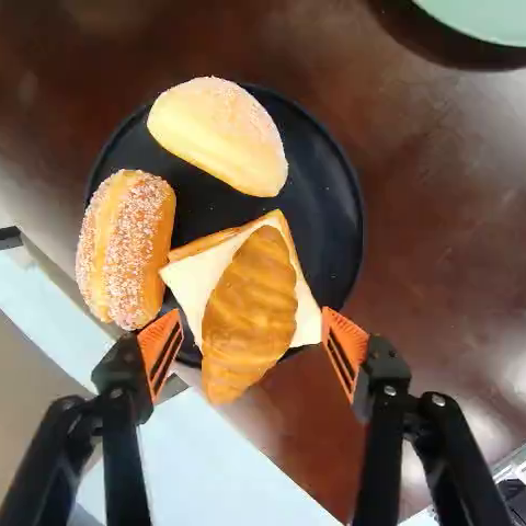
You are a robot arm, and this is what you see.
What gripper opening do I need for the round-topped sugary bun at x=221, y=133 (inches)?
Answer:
About 2 inches.
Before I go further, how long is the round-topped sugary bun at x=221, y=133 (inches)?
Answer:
Roughly 4 inches.
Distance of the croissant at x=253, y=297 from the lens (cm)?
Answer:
Its depth is about 17 centimetres.
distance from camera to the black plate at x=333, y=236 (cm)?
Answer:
I'd estimate 23 centimetres.
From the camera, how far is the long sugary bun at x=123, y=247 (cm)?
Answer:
19 centimetres from the camera.
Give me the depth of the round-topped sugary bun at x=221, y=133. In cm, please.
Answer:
Roughly 18 centimetres.
